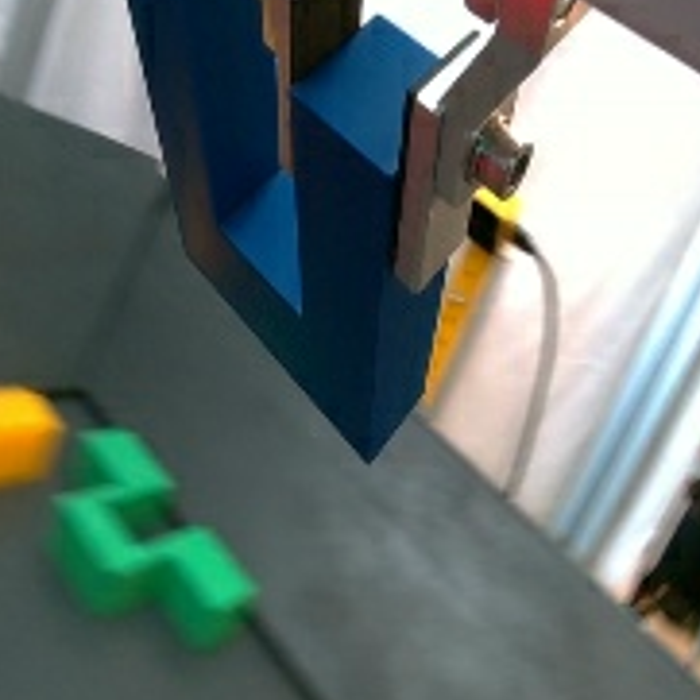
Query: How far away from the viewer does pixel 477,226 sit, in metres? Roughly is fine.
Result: It's 0.58 metres away.
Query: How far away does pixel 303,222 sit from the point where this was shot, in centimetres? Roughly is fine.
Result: The camera is 15 centimetres from pixel 303,222.
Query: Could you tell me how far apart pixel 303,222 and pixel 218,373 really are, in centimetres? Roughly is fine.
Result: That's roughly 45 centimetres.
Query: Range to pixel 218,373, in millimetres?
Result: About 585 millimetres from the camera.
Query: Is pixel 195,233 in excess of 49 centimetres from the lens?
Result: no
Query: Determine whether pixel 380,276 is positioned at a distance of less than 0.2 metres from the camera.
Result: yes
